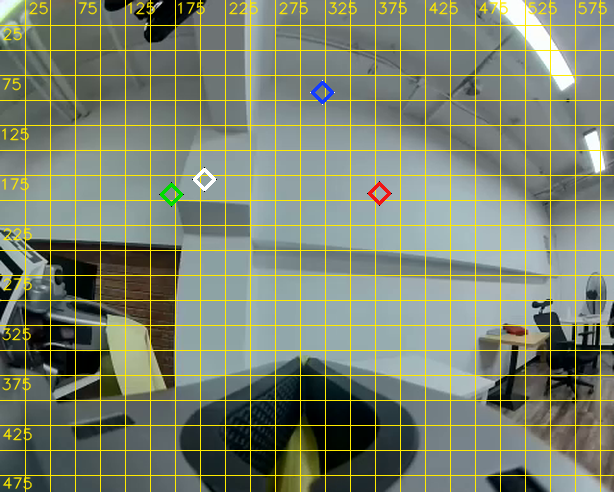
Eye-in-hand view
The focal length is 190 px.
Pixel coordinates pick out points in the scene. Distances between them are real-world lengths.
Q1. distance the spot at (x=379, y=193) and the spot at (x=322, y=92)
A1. 1.15 m

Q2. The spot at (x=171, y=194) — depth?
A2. 1.12 m

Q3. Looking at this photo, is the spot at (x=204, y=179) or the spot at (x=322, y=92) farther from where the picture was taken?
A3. the spot at (x=322, y=92)

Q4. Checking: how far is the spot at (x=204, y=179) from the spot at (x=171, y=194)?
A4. 0.37 m

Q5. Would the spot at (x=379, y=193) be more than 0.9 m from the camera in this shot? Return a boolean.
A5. true

